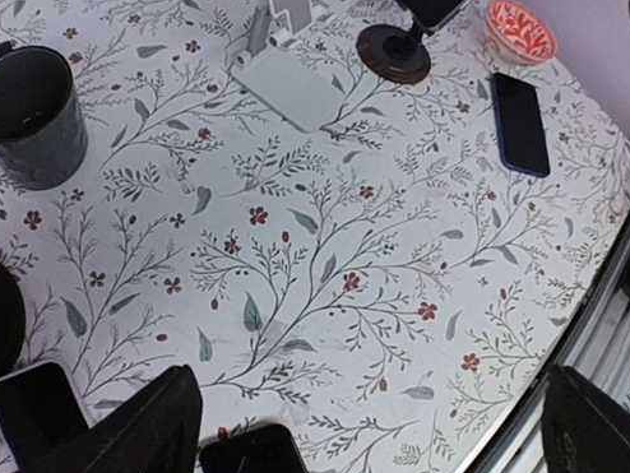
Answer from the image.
> Which direction in the picture, right or left, would the dark mug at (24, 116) travel if it were pushed directly toward the gripper?
Right.
> If the gripper moved left, as seen from its wrist camera, would that carry it toward the dark mug?
Yes.
